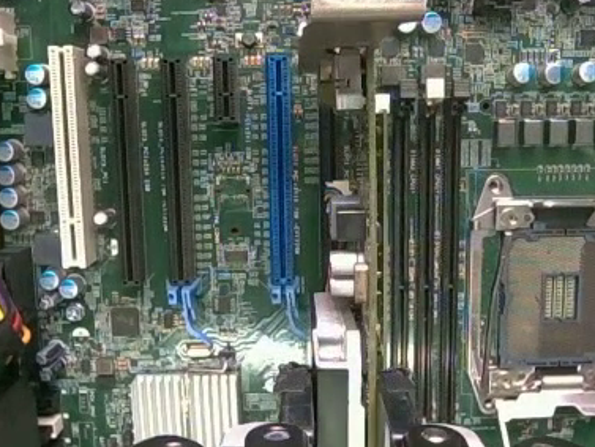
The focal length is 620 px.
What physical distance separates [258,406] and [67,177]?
12.3cm

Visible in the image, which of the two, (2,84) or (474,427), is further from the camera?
(474,427)

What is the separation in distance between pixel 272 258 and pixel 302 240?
0.01 meters

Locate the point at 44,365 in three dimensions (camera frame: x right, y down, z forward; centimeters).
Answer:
(-10.4, 5.8, 25.8)

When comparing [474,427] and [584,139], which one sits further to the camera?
[474,427]

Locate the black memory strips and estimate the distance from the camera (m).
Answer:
(426,223), 0.255 m

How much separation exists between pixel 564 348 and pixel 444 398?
0.06m

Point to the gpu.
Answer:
(340,215)

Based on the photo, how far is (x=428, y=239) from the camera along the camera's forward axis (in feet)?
0.84

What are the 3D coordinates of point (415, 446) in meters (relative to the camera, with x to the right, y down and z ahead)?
(0.020, 0.038, 0.106)

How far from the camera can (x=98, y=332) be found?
0.27 m

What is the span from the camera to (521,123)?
0.804ft

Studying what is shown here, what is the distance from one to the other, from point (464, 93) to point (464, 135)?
25mm

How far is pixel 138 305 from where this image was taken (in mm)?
262

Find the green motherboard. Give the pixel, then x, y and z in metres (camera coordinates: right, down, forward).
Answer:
(213,286), at (-0.035, 0.026, 0.261)

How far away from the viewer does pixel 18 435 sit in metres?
0.24

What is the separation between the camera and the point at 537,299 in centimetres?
26.0

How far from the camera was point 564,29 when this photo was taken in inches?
9.57

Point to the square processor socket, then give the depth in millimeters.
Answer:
(568, 286), 260 millimeters

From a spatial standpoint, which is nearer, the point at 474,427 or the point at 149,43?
the point at 149,43

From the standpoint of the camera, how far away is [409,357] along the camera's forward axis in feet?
0.87
